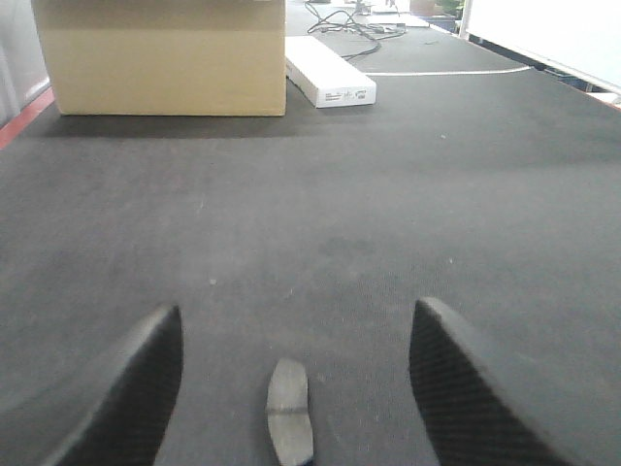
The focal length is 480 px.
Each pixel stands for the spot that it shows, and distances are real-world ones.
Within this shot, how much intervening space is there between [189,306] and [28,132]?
2.002 feet

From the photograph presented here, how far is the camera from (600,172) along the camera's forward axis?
792 mm

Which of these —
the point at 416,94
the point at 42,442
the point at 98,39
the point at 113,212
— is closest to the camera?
the point at 42,442

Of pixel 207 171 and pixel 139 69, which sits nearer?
pixel 207 171

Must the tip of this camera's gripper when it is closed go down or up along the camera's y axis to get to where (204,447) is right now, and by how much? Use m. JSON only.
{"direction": "down", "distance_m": 0.142}

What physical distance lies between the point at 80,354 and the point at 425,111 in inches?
33.72

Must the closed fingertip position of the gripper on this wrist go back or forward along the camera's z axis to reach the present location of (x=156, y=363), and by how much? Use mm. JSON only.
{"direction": "back", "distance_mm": 22}

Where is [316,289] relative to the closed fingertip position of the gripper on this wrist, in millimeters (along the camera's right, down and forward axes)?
(17, 53, 391)

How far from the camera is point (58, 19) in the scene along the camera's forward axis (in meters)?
0.877

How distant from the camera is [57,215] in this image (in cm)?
63.5

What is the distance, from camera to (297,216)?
64.5 cm

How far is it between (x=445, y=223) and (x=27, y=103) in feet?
3.046

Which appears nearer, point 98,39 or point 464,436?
point 464,436

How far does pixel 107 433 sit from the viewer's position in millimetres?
74

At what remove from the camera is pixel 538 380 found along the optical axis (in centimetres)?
8.3

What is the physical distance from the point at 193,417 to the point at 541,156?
2.415 ft

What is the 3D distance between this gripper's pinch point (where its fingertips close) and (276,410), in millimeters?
276

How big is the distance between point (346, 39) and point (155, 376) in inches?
70.21

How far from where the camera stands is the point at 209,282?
1.698 ft

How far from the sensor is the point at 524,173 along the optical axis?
0.782 meters

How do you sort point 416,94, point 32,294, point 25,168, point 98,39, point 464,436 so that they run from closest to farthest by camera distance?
point 464,436 < point 32,294 < point 25,168 < point 98,39 < point 416,94

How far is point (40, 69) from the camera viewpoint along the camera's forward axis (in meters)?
1.111

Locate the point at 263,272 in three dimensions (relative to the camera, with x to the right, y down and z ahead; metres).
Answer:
(-0.042, 0.068, 0.537)

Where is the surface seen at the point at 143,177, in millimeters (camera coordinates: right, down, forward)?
(-243, -54, 740)

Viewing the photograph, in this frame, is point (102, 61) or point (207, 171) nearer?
point (207, 171)

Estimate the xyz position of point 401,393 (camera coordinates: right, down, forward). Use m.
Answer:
(0.083, 0.150, 0.399)

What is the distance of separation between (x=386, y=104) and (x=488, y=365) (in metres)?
1.052
